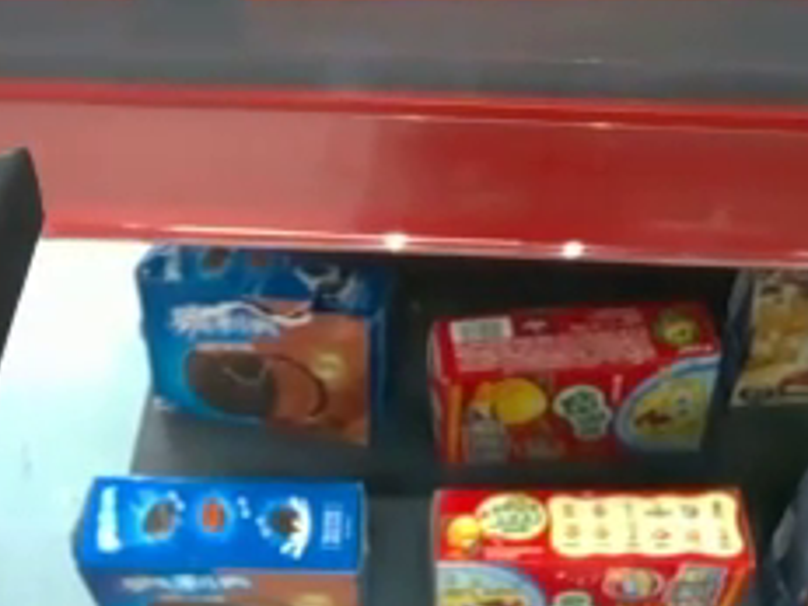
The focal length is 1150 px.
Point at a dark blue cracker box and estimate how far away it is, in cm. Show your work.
Position in the image: (218, 555)
Edges: (78, 558), (362, 558)
Size in pixels = 362 − 78 = 284 px
True size ≈ 13.0 cm
Distance = focal length × true size ÷ size in pixels = 1150 × 13.0 ÷ 284 = 52.6 cm
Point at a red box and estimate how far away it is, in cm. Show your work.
Position in the image: (568, 565)
Edges: (439, 567), (753, 563)
Size in pixels = √((753 − 439)² + (567 − 563)²) = 314 px
True size ≈ 14.2 cm
Distance = focal length × true size ÷ size in pixels = 1150 × 14.2 ÷ 314 = 52.0 cm
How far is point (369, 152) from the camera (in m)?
0.27
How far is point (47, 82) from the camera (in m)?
0.27
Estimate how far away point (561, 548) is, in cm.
51.7
